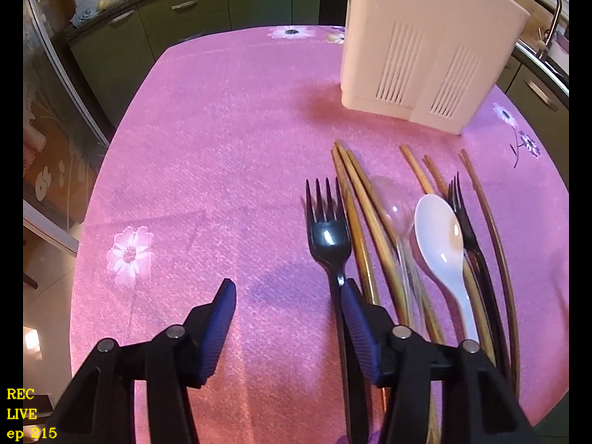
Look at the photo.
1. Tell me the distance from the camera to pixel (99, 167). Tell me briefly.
Roughly 85.7 centimeters from the viewpoint.
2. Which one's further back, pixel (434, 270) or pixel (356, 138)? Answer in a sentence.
Pixel (356, 138), it's more distant.
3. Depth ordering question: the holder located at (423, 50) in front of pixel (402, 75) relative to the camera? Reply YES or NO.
YES
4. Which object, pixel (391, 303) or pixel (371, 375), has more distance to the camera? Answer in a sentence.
Pixel (391, 303) is farther.
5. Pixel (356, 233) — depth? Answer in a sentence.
The depth is 15.1 centimeters.
